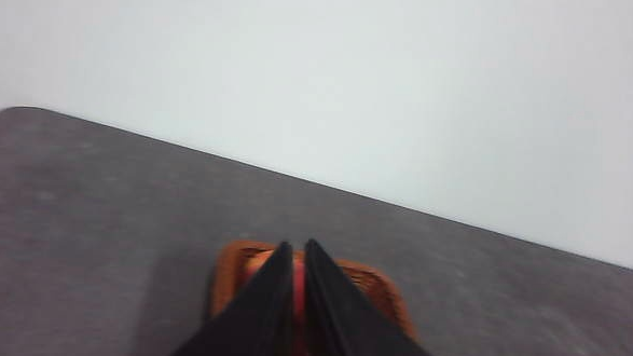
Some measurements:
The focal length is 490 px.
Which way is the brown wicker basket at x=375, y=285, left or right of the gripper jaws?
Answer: Should be right.
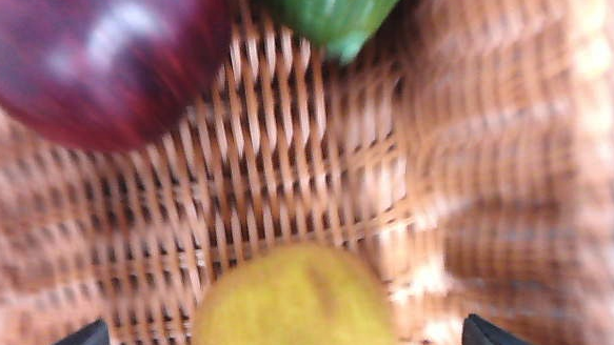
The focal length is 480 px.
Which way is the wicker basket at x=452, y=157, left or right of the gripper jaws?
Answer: Should be right.
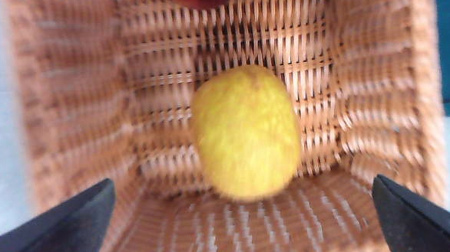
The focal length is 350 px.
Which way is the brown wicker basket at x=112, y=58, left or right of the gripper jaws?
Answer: Should be left.
